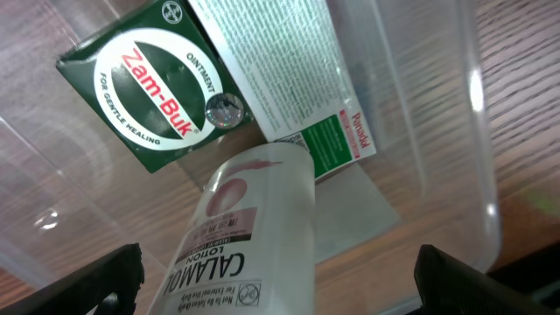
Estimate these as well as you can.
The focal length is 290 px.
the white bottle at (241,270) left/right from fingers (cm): 1 to the left
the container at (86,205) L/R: left
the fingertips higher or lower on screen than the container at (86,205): lower
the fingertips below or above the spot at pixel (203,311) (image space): above
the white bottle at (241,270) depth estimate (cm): 8
